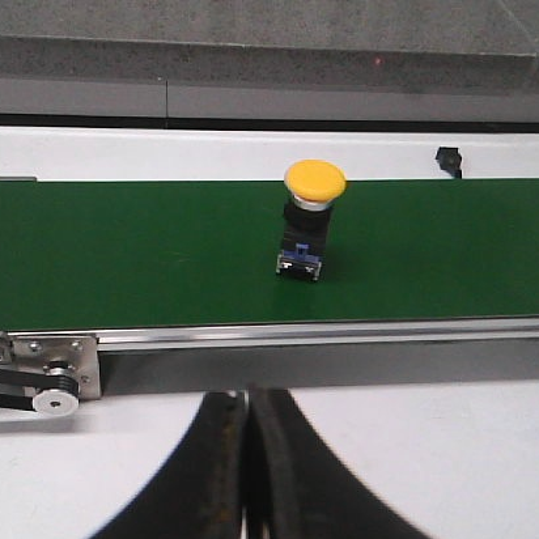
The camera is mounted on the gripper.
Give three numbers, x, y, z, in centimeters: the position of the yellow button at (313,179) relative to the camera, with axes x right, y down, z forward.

4.3, -6.5, 39.4

